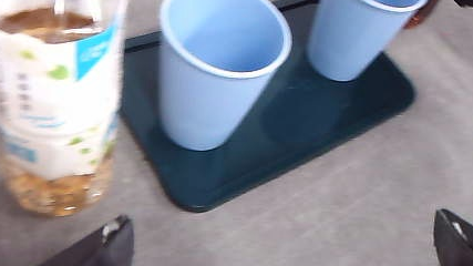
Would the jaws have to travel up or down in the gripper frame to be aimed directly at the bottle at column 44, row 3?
Up.
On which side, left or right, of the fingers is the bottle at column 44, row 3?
Left.
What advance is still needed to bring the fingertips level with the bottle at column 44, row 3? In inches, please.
Around 3.9 in.
